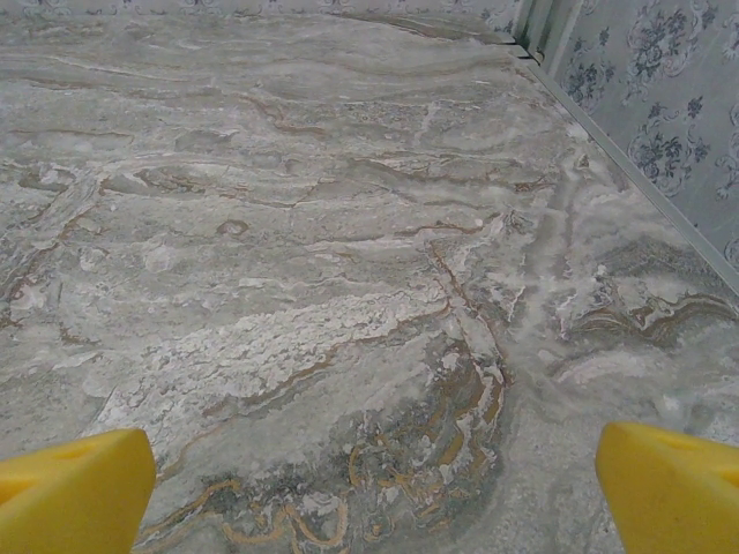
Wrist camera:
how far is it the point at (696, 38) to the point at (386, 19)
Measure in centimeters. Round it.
Around 24 centimeters, point to point.
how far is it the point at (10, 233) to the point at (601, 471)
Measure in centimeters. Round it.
Around 25 centimeters, point to point.
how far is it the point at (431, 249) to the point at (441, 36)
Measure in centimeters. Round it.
Around 26 centimeters, point to point.
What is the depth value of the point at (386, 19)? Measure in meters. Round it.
I'd estimate 0.40 meters.
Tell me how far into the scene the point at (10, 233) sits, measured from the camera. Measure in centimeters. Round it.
21 centimeters from the camera.
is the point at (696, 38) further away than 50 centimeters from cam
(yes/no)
No
